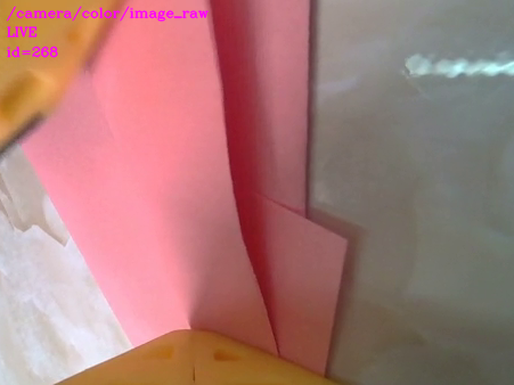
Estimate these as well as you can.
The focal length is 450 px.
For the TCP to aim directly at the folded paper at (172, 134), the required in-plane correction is 0 inches left and 2 inches up.
